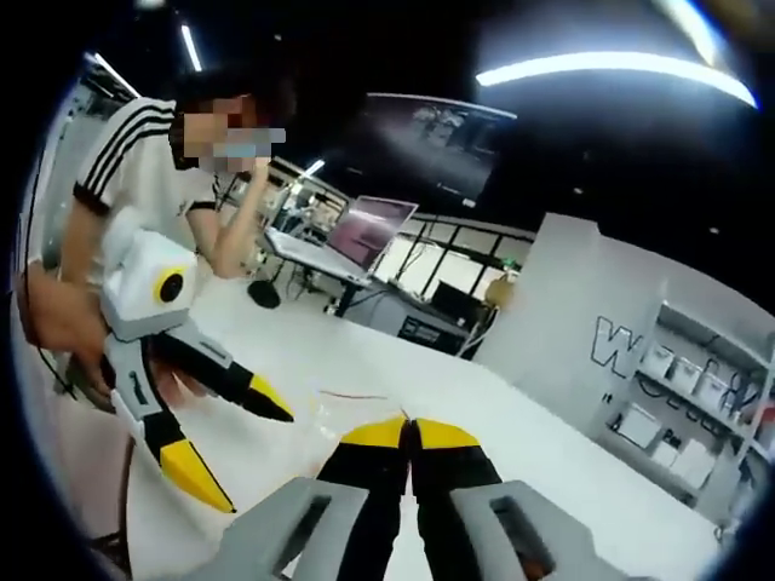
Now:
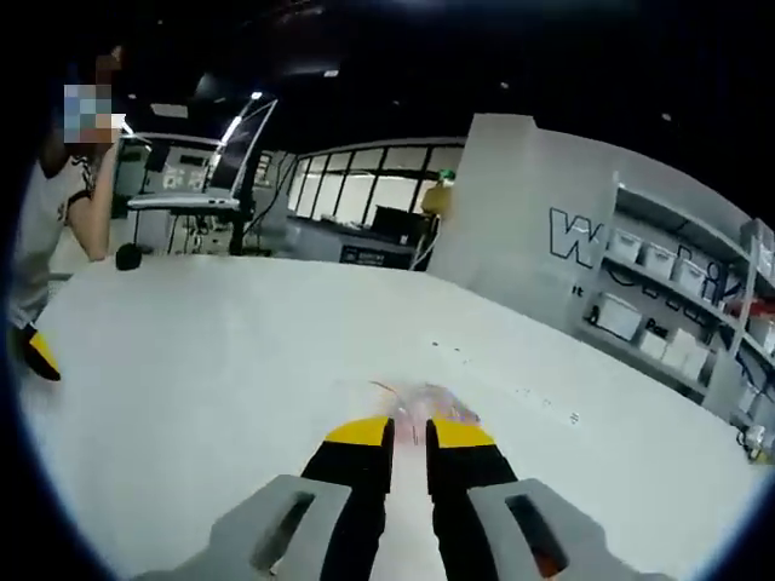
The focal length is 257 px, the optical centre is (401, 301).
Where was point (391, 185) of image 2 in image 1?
[457, 264]
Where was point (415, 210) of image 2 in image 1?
[476, 294]
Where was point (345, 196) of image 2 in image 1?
[411, 263]
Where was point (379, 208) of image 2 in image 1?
[441, 284]
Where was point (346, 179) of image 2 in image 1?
[416, 246]
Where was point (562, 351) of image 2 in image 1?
[580, 451]
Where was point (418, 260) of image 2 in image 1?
[469, 345]
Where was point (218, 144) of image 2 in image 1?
[304, 176]
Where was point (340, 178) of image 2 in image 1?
[410, 243]
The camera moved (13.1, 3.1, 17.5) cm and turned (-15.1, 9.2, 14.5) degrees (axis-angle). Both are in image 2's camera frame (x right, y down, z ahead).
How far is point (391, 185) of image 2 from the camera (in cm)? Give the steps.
In image 1: (457, 264)
Lens distortion: too large to triangulate
Depth ≈ 397.9 cm
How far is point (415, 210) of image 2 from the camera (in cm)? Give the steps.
In image 1: (476, 294)
Lens distortion: small
Corrected for the turn = (476, 294) rotated by (15.1, -9.2, -14.5) degrees = (423, 212)
Parallax in x = 423 - 415 = 8 px, too small to triangulate
Depth ≈ 370.7 cm
